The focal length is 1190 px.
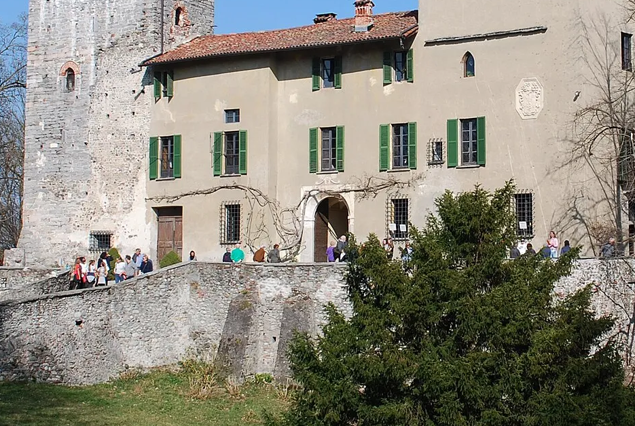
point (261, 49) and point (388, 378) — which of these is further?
point (261, 49)

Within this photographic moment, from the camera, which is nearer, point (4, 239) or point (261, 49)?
point (261, 49)

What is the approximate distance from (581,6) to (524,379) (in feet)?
60.6

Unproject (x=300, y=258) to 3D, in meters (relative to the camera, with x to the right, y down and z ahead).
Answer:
(-0.47, 1.29, 34.85)

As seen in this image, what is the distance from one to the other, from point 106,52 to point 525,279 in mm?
25677

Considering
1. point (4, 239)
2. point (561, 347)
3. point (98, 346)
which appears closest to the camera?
point (561, 347)

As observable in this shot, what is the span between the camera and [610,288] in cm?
2798

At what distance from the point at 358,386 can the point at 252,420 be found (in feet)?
35.3

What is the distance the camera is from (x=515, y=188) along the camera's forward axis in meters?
31.2

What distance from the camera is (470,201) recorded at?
49.3 ft

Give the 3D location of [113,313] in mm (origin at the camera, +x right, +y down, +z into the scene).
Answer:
(-4658, 2279, 28392)

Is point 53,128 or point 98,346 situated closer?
point 98,346

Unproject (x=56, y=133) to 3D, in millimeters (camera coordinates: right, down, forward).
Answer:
(-8193, -2561, 38615)

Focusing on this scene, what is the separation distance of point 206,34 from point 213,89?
377 centimetres

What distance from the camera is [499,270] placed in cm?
1490

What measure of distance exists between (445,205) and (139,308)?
1518 cm

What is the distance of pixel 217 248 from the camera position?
117 feet

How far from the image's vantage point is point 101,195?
37720 millimetres

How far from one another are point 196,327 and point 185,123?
28.8 ft

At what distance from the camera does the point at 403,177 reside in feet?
109

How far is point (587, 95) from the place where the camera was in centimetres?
3041

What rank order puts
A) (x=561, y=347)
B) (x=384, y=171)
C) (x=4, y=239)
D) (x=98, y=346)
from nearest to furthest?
(x=561, y=347) → (x=98, y=346) → (x=384, y=171) → (x=4, y=239)

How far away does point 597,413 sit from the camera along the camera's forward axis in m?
13.9
